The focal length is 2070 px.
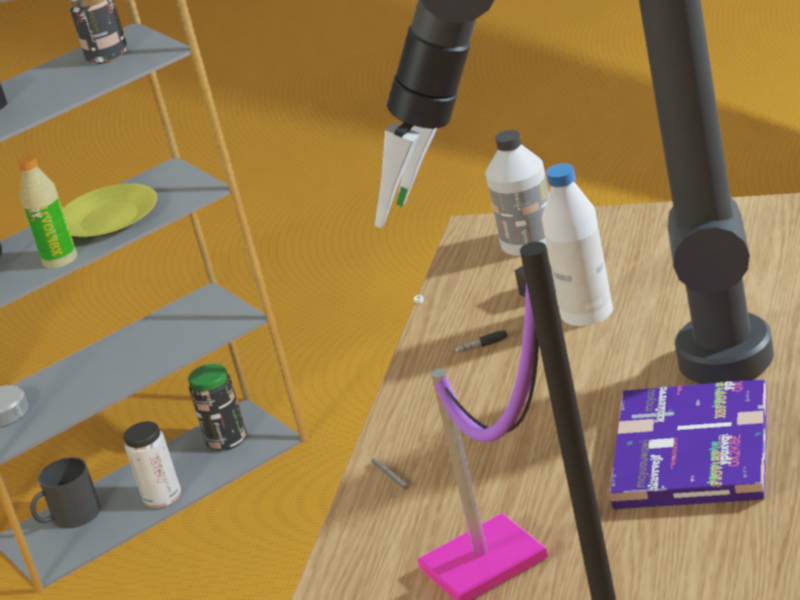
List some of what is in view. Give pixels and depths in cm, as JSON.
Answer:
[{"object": "box", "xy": [690, 445], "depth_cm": 206.6}, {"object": "plug", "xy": [485, 340], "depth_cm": 233.7}]

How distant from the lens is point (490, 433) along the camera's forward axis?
1827 mm

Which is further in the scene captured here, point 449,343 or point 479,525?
point 449,343

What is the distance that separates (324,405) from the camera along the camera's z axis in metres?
3.891

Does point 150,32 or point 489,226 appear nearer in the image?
point 489,226

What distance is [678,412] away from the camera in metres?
2.119

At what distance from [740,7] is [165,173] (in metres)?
1.925

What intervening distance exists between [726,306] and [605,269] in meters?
0.218

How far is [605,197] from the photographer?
14.285 feet

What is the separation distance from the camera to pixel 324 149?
15.856 feet

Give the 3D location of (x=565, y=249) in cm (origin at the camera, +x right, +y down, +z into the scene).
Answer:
(18.3, -5.6, 228.9)

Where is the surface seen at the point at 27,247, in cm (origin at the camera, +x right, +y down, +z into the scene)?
(-63.2, -8.9, 350.5)

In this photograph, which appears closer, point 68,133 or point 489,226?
point 489,226

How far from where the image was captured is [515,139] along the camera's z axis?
8.027ft

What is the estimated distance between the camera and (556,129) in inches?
183.95

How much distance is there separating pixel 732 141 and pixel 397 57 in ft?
3.526

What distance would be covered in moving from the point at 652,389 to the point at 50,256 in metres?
1.511

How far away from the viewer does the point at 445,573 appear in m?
1.982
